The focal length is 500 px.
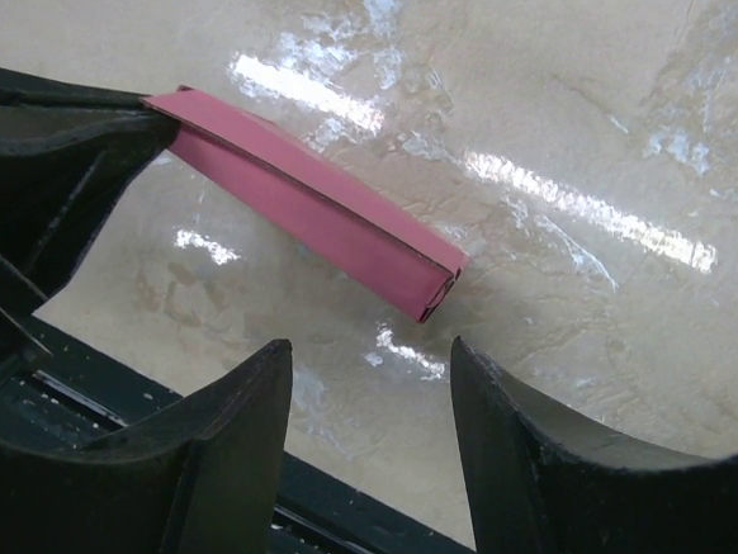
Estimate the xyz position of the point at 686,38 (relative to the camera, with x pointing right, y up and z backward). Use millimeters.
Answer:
(145, 109, -226)

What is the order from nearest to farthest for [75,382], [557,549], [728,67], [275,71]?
[557,549]
[728,67]
[275,71]
[75,382]

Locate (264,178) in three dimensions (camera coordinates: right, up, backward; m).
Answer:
(-0.038, 0.036, -0.184)

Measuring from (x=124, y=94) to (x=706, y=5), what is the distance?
0.249m

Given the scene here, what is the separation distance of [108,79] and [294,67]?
113 millimetres

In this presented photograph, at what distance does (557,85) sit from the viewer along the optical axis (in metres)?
0.239

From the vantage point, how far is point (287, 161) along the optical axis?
0.179 metres

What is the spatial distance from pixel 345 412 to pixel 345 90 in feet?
0.560

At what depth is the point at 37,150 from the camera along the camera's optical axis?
0.129 meters

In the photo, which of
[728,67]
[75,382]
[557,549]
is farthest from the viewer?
[75,382]

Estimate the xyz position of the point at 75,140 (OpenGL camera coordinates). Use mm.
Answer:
(-85, 40, -145)

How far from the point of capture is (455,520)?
26.2 centimetres

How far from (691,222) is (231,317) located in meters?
0.239

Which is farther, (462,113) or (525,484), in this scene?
(462,113)

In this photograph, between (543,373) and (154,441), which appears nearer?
(154,441)

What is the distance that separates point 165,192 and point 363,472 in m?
0.193

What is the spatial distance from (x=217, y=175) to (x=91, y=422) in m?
0.202

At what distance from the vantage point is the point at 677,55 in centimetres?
22.7

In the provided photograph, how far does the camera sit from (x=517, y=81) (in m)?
0.242

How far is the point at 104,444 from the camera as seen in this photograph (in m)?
0.073

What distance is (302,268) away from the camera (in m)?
0.271

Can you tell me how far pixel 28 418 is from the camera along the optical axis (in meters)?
0.310
